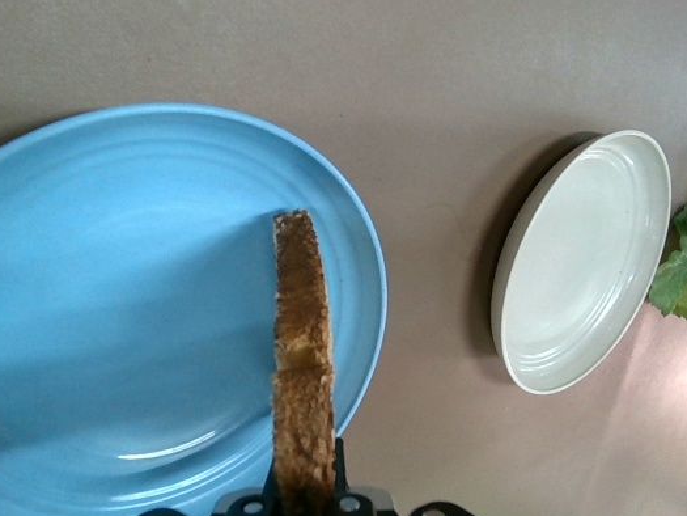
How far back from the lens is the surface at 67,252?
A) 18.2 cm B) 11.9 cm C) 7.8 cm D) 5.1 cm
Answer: A
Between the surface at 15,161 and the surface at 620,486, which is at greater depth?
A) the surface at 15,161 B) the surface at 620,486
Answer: B
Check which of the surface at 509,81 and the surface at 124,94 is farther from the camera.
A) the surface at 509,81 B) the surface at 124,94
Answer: A
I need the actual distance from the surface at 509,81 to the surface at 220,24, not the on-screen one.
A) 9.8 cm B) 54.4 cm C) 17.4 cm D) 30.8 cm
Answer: C
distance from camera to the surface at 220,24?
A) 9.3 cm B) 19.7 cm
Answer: B
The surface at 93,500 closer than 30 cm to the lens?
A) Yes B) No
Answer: A
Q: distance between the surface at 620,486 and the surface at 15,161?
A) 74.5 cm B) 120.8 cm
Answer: A
